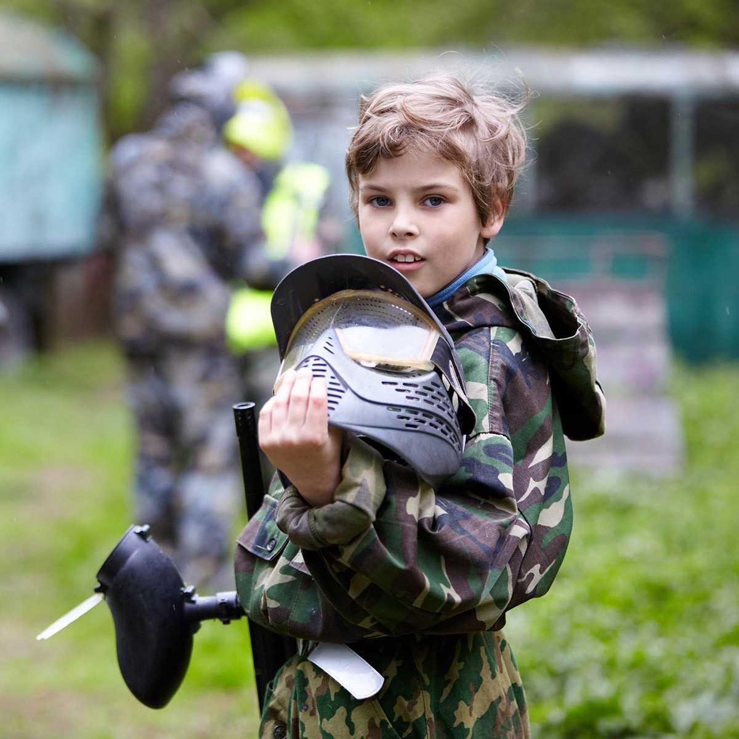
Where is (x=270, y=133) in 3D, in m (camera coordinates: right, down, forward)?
(-0.55, -1.31, 5.82)

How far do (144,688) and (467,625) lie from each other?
80 centimetres

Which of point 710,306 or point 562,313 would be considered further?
point 710,306

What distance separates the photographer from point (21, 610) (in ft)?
18.4

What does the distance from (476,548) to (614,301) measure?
22.5ft

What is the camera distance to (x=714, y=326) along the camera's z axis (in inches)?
480

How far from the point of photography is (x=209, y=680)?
463cm

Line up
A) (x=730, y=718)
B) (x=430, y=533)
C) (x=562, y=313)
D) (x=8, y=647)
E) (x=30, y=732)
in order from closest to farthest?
(x=430, y=533) < (x=562, y=313) < (x=730, y=718) < (x=30, y=732) < (x=8, y=647)

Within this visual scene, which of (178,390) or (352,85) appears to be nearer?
(178,390)

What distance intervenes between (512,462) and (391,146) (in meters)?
0.58

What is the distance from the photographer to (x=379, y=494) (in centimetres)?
158

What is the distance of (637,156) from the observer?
43.5ft

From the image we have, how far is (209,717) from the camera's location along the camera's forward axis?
4320 millimetres

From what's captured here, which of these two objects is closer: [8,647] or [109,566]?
[109,566]

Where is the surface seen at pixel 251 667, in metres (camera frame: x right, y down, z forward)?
(-0.53, 1.33, 4.68)

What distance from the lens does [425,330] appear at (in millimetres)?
1668

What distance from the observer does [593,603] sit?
16.0ft

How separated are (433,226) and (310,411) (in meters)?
0.45

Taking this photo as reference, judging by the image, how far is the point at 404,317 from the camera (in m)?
1.68

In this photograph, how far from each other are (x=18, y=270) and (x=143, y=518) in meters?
8.68

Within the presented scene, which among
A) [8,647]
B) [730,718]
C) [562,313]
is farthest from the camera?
[8,647]

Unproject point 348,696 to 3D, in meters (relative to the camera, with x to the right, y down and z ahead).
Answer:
(-0.04, 0.57, 1.82)

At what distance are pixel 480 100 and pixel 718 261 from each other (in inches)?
432
